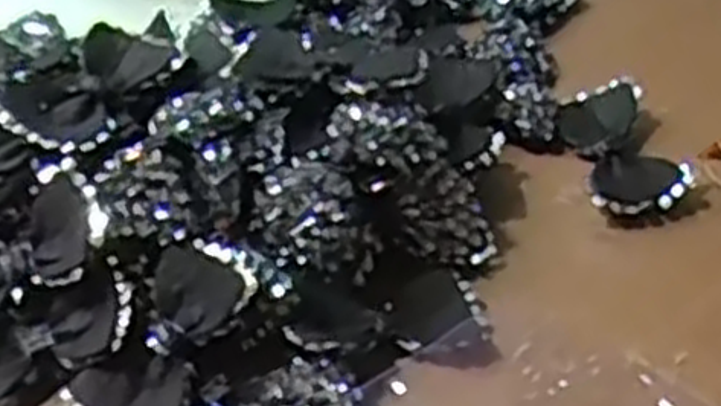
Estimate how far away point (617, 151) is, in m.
0.58
